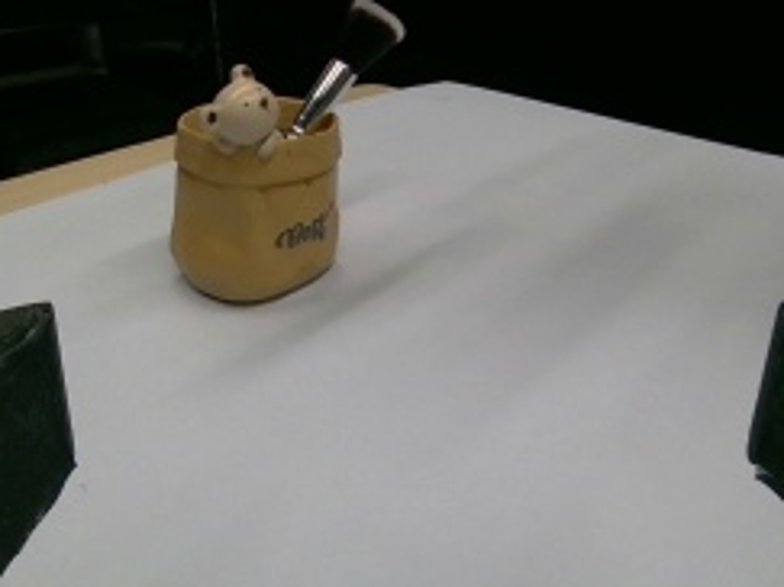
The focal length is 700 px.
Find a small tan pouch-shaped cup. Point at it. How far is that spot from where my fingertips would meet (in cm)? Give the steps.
Where the fingertips would meet: at (425, 366), depth ~ 11.2 cm
Small tan pouch-shaped cup: at (253, 217), depth ~ 31.0 cm
Forward = object depth - fingertip depth = 31.0 - 11.2 = 19.8 cm
Right of the fingertips ~ -5.7 cm
Down from the fingertips ~ -5.4 cm
Distance = sqrt(forward**2 + right**2 + down**2) = sqrt(19.8**2 + (-5.7)**2 + (-5.4)**2) = 21.3 cm
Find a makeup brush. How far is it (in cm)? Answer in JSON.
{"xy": [379, 27], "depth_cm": 30.8}
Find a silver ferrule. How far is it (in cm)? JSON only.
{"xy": [333, 82], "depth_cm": 32.0}
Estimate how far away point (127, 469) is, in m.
0.24
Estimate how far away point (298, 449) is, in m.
0.25
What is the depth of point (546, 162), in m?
0.52
